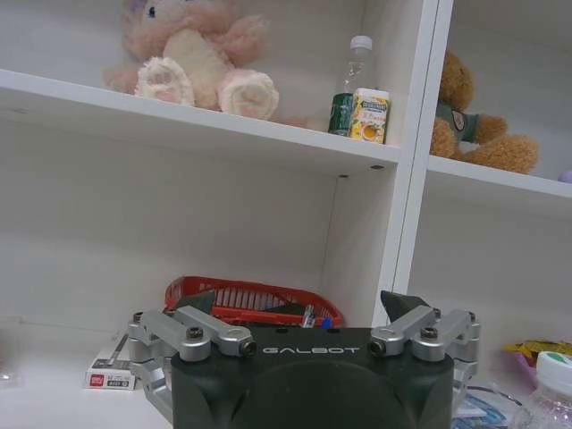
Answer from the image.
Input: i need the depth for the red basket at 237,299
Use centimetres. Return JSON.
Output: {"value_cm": 62.0}
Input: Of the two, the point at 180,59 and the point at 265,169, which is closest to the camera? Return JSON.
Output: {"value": "point at 180,59"}
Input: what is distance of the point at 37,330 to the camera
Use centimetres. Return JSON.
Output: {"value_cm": 55.8}
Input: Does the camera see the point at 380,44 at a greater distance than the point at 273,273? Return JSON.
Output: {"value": false}
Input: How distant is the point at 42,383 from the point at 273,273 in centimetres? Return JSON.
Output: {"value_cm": 36.3}
